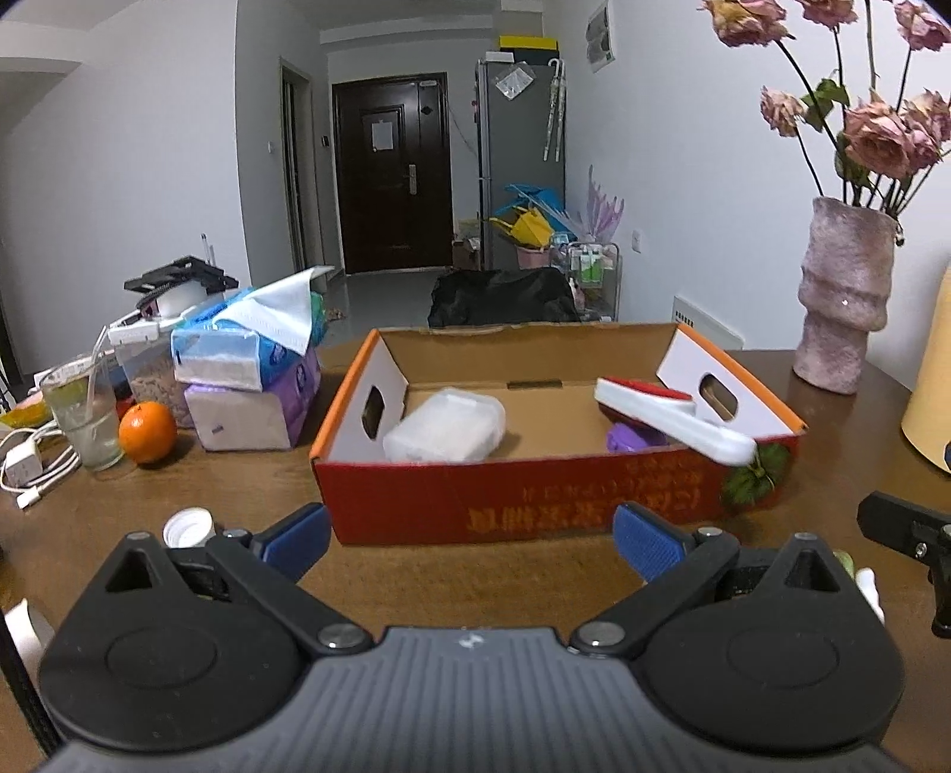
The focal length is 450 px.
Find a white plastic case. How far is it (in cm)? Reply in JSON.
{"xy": [446, 426], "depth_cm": 32.7}
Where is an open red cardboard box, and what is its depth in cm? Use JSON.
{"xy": [535, 506], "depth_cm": 25.5}
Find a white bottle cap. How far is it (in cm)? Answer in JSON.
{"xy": [188, 528], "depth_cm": 25.7}
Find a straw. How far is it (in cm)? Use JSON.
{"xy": [92, 378], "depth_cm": 31.8}
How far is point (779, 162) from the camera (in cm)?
74.5
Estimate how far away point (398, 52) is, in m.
3.400
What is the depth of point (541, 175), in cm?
260.9
